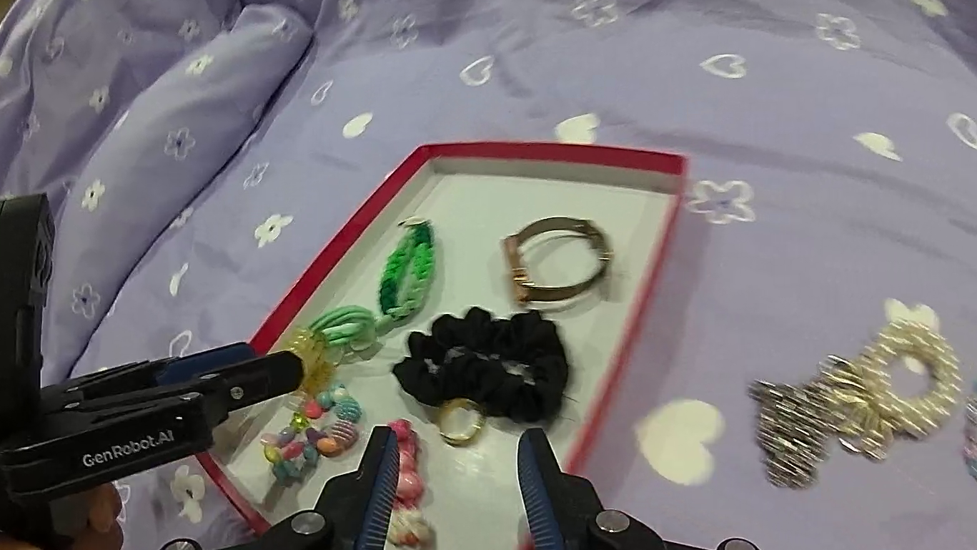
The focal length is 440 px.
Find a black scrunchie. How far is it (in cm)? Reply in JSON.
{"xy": [483, 363], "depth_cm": 19.8}
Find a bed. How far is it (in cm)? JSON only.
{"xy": [514, 13], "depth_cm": 37.0}
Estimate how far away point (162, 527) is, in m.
0.237
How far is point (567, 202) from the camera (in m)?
0.276
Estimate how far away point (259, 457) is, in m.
0.239
